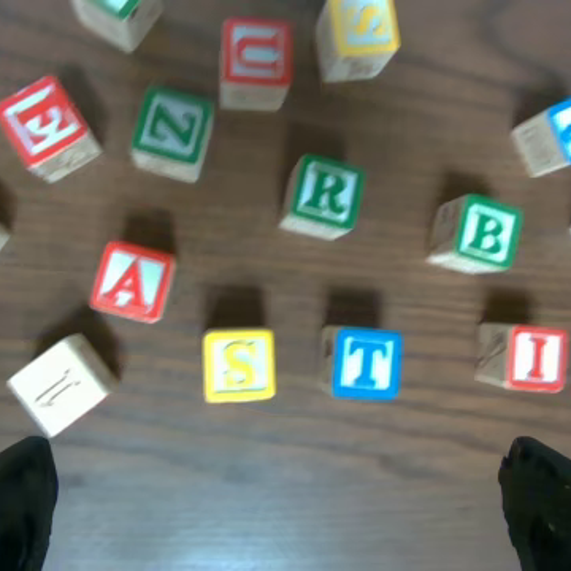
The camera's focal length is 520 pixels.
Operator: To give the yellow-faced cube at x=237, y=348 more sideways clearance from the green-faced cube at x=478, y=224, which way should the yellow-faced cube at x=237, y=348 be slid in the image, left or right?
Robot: Left.
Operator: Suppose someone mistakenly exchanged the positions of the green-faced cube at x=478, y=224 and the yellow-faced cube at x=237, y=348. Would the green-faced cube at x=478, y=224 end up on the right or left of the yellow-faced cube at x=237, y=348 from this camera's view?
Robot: Left.
